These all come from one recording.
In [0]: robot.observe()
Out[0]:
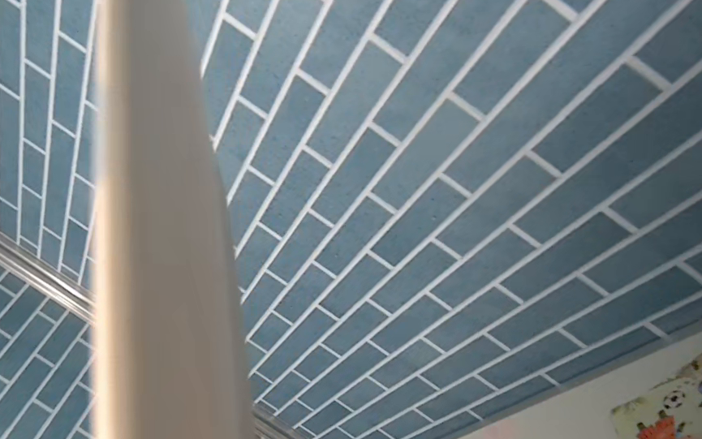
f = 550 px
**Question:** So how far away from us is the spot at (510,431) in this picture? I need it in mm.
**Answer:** 679 mm

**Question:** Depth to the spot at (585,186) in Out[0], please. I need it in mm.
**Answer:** 549 mm

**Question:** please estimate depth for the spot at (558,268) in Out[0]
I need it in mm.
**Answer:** 603 mm

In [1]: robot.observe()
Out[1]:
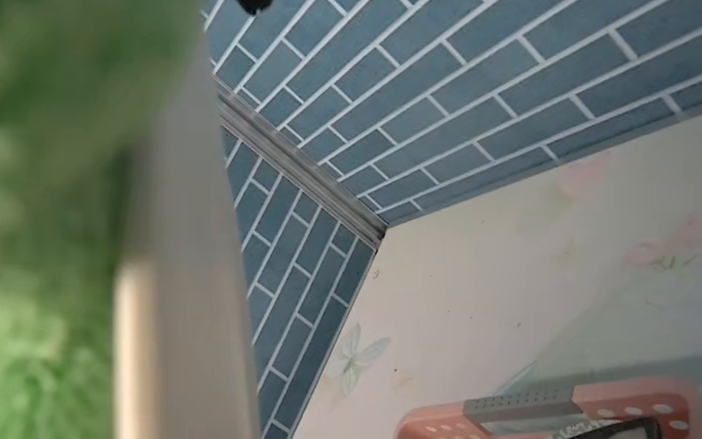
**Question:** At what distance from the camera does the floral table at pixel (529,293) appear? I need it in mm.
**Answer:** 581 mm

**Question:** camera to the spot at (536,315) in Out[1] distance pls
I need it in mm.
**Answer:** 555 mm

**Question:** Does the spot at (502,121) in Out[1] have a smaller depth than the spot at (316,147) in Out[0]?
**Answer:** No

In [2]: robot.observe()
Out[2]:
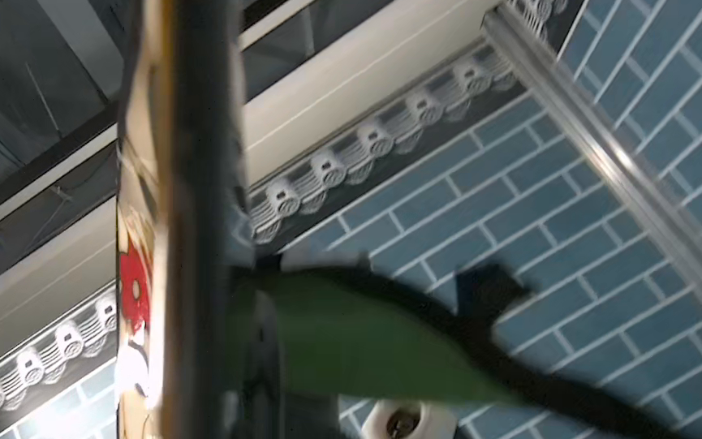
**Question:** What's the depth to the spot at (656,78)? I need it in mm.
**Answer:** 722 mm

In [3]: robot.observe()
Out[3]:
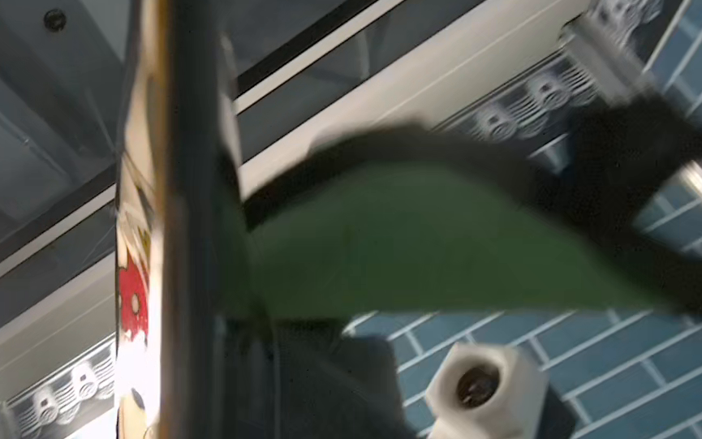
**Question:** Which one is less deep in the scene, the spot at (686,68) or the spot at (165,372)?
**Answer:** The spot at (165,372)

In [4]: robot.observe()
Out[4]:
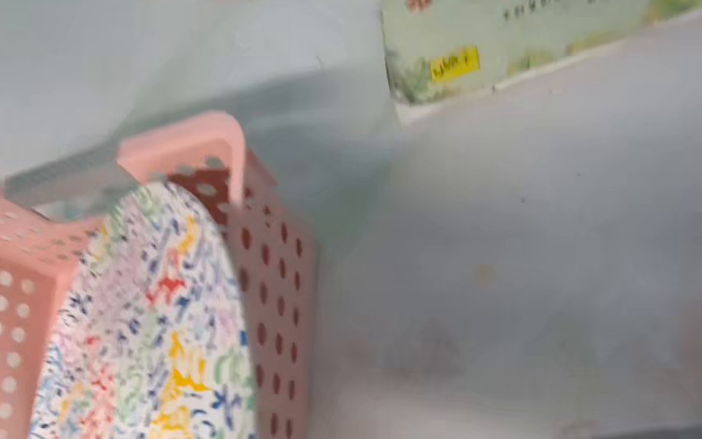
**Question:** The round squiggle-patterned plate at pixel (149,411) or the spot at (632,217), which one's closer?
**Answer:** The round squiggle-patterned plate at pixel (149,411)

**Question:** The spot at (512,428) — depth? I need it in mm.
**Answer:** 213 mm

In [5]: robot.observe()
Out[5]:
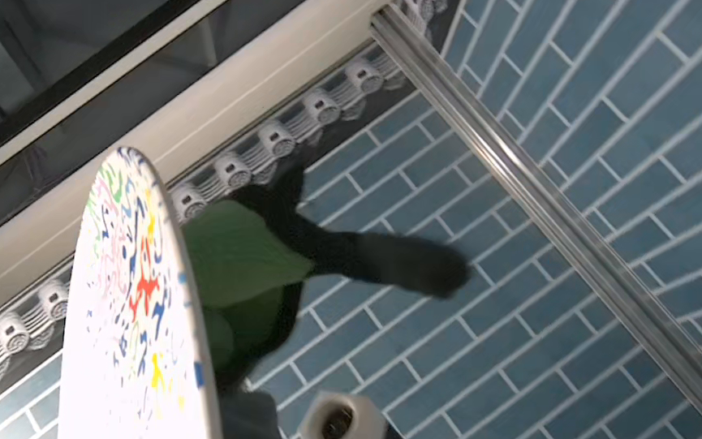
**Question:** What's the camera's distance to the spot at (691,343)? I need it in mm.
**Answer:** 750 mm

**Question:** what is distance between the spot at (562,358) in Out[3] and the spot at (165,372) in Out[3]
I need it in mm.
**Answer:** 721 mm

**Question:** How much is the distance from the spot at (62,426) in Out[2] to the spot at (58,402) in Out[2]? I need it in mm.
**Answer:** 33 mm

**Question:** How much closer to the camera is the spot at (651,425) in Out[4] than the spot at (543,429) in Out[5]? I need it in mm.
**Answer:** 521 mm

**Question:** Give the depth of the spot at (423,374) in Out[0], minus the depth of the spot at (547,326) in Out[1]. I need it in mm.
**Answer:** 209 mm

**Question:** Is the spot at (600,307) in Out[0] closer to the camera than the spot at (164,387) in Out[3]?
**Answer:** No

